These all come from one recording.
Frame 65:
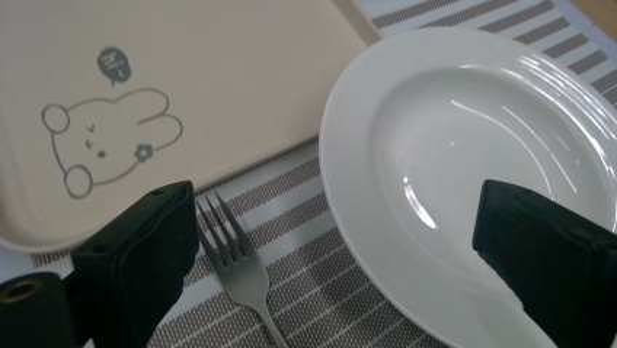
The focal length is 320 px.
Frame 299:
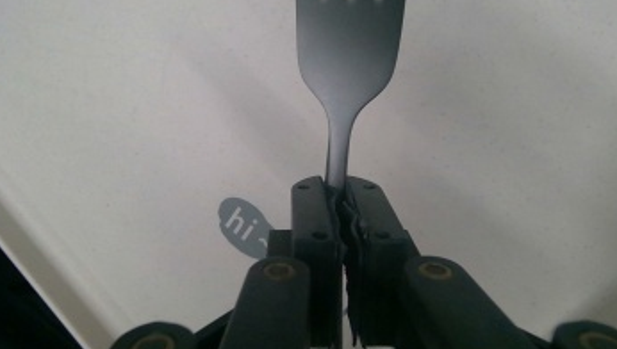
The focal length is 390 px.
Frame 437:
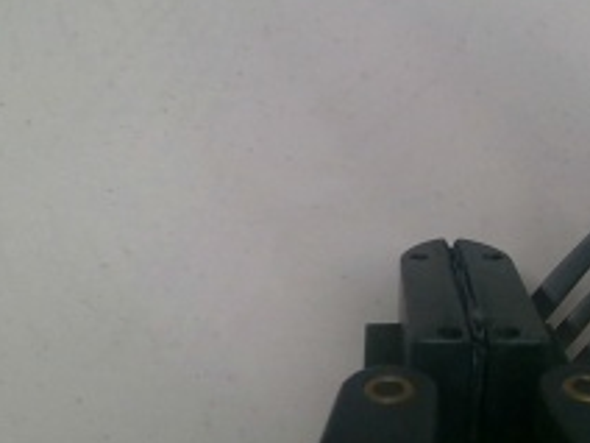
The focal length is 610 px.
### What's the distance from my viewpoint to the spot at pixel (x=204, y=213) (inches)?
5.0 inches

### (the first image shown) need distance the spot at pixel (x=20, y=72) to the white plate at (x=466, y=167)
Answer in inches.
11.8 inches

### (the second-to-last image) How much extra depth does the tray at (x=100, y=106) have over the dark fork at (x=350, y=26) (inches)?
3.4 inches

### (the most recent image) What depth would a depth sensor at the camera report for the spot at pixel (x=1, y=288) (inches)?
5.1 inches

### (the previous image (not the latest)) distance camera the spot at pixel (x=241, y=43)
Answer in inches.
6.5 inches

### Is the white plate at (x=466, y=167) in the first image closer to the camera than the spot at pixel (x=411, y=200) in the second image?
nope

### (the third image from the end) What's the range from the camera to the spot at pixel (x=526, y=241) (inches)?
3.0 inches

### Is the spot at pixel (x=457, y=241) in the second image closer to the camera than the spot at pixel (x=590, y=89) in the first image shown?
yep

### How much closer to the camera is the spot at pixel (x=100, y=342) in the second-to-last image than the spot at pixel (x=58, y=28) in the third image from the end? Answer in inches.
2.3 inches

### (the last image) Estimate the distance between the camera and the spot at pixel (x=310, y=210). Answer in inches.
4.9 inches

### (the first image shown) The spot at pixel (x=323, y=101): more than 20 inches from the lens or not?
nope

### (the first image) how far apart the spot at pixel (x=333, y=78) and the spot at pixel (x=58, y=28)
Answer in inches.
7.8 inches

